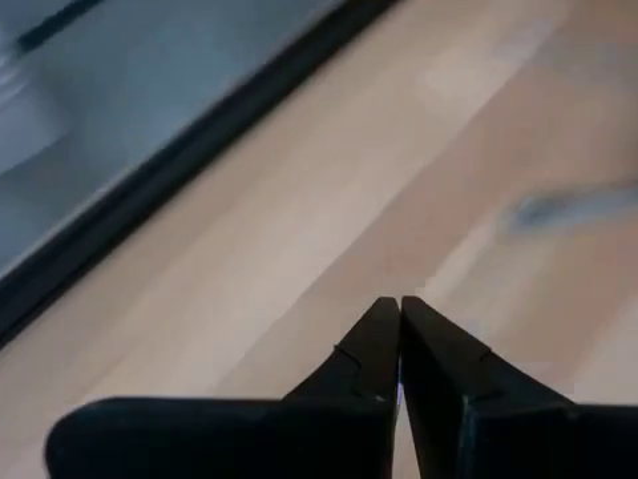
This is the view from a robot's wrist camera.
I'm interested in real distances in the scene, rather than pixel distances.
Straight-line distance, point <565, 226> to point <214, 385>: 222 mm.
Subtracting the depth of point <420, 422> from that of point <565, 226> gives 174 mm.
The camera sees point <448, 363> at a depth of 68 mm.
Point <515, 51> is at a depth of 298 mm.
From the viewpoint of this photo, point <429, 201> is 261 mm away.
The z-distance from the camera to point <214, 385> is 230 mm.
The estimated depth of point <205, 370> from the camera is 232 mm.
